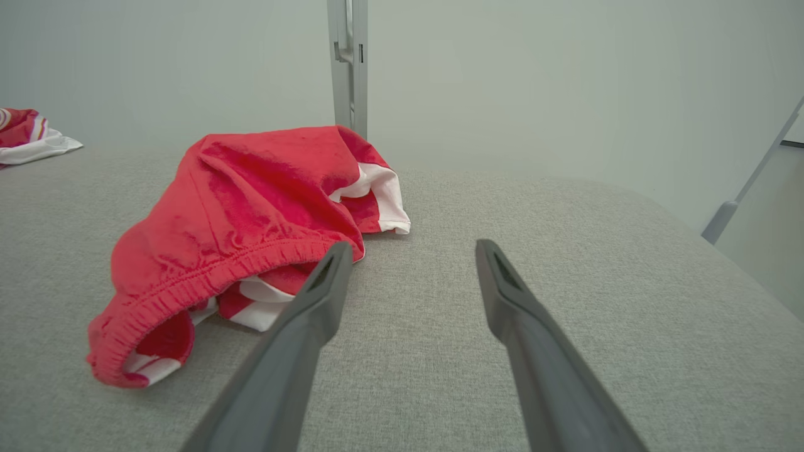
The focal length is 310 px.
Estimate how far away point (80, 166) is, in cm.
39.7
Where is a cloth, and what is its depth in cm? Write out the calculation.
Pixel: (316, 182)
Endpoints: (88, 334), (367, 143)
Size in pixels = sqrt((367 - 88)**2 + (334 - 143)**2) = 338 px
Actual size ~ 23.5 cm
Distance from the camera = focal length * actual size / size in pixels = 310 * 23.5 / 338 = 21.6 cm
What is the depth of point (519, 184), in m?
0.432
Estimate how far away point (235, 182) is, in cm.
21.1
